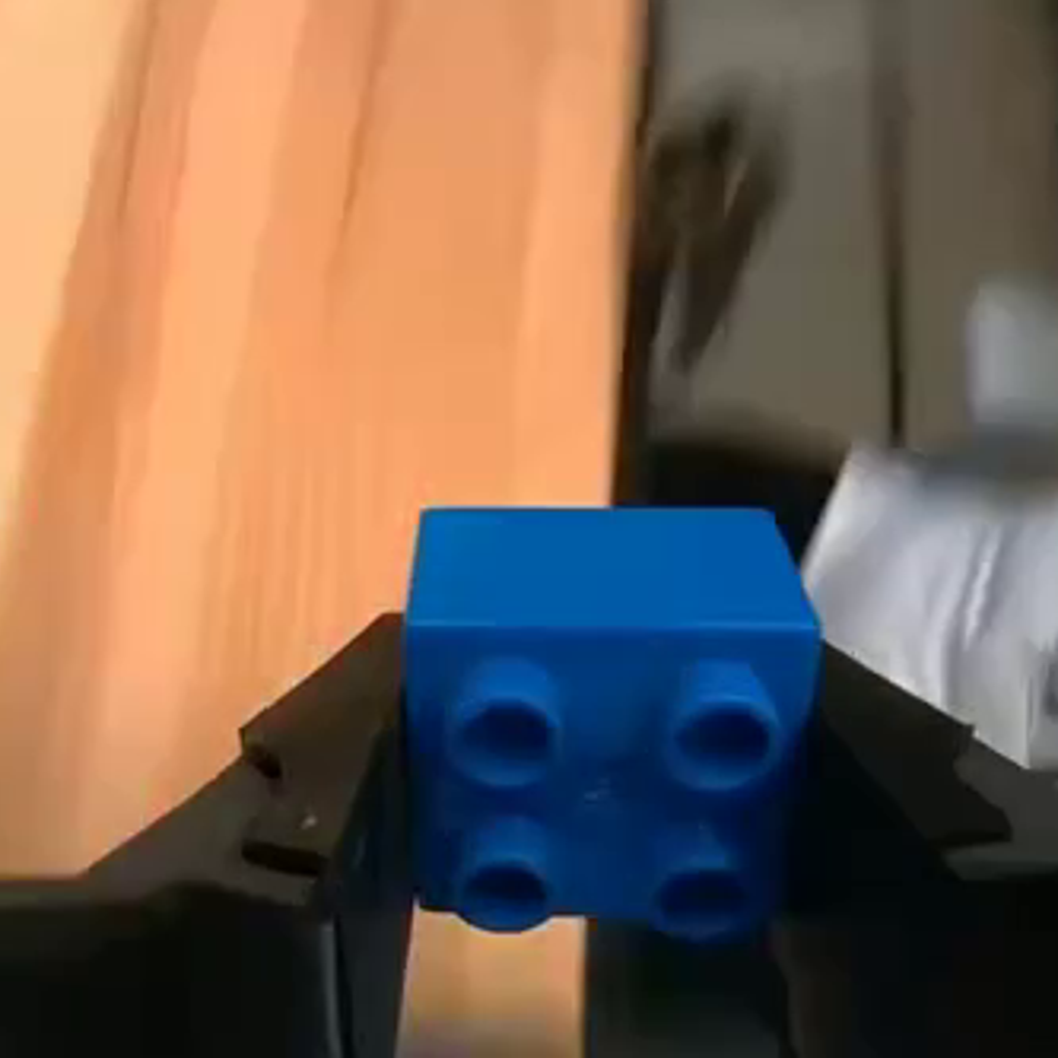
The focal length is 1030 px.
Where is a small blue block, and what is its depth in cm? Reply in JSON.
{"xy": [611, 627], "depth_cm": 8.2}
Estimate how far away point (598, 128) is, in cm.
38.0
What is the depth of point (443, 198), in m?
0.324
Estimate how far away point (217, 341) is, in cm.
26.3
